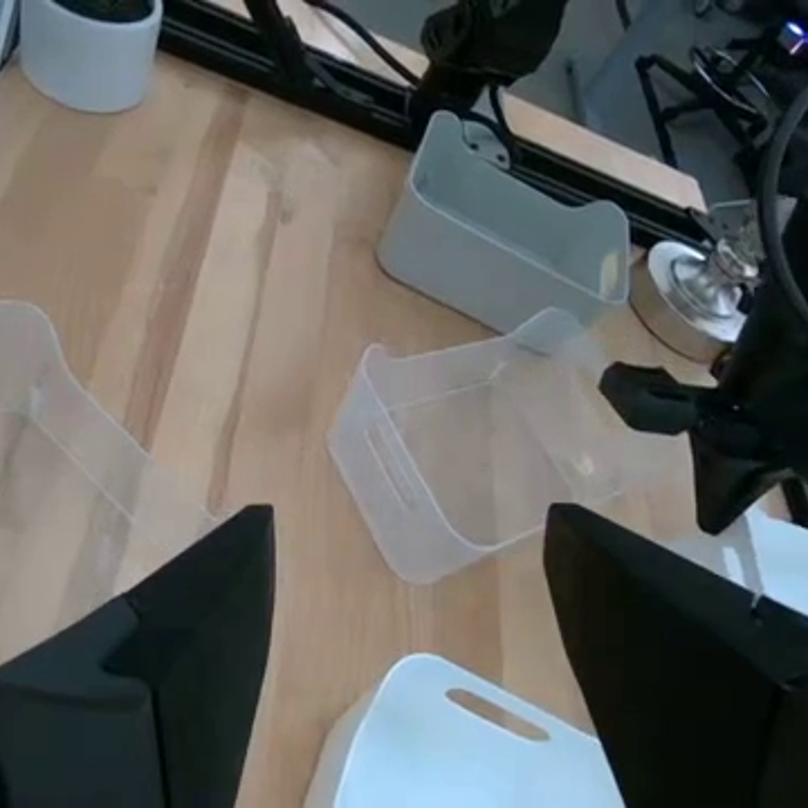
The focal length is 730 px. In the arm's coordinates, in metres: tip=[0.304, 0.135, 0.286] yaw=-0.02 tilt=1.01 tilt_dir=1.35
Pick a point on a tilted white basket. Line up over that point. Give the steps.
Tilted white basket: pixel (472, 741)
Going straight down, the gripper lands at: (165, 795)
Gap right in the picture ≈ 0.148 m
Gap up in the picture ≈ 0.028 m
Picture right, in the arm's axes = (cos(yaw), sin(yaw)) = (cos(-0.02), sin(-0.02)) = (1.000, -0.020)
Picture up, in the arm's axes = (-sin(yaw), cos(yaw)) = (0.020, 1.000)
Move = gap right × picture right + gap up × picture up = 0.148 × (1.000, -0.020) + 0.028 × (0.020, 1.000) = (0.149, 0.025) m
Target = tip + move = (0.304, 0.135) + (0.149, 0.025) = (0.453, 0.160) m
Length of the move = √(0.149² + 0.025²) = 0.151 m
Lined up before the move (within 0.02 m)? 0.151 ≥ 0.02, so no
